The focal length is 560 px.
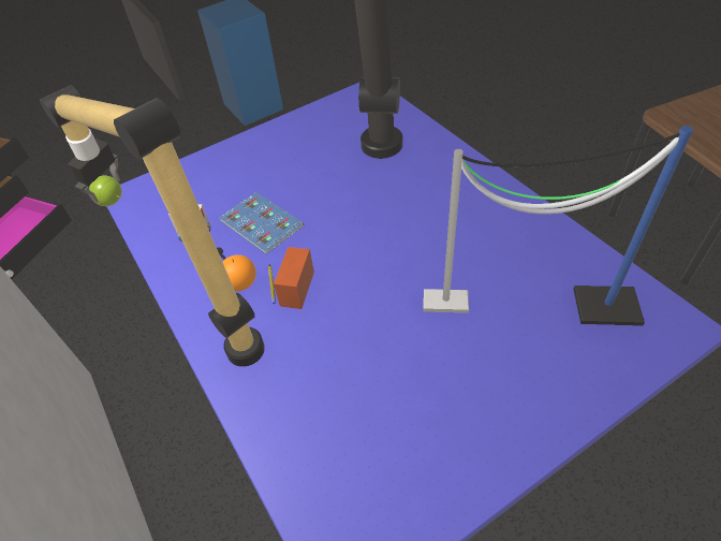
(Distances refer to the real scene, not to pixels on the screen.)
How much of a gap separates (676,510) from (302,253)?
1.218 metres

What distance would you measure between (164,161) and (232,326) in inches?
13.92

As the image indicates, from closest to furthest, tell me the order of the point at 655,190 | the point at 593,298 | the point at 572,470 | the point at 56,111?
1. the point at 655,190
2. the point at 56,111
3. the point at 593,298
4. the point at 572,470

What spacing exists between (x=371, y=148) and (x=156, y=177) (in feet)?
2.604

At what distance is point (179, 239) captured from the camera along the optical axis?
1341 millimetres

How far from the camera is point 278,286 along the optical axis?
1.144 m

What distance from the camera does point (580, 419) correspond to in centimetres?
99.6

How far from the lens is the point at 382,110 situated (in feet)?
4.610

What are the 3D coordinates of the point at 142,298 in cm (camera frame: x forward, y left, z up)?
(210.3, 83.5, -10.8)

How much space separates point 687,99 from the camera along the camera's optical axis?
75.72 inches

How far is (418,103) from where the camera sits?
2.822 meters

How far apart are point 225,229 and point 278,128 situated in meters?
0.420

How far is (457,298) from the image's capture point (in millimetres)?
1165

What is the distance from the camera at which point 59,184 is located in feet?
8.517

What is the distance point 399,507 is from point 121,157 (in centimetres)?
236.7

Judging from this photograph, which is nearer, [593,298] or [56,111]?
[56,111]

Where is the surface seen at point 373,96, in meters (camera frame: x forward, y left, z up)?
(1.380, -0.032, 0.431)

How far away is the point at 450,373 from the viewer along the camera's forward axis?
3.513 feet

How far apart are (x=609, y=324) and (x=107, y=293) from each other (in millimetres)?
1788

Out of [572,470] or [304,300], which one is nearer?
[304,300]

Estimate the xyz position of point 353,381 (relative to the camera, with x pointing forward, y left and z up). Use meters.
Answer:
(1.071, 0.014, -0.213)

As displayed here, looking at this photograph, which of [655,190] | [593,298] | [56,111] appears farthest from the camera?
[593,298]
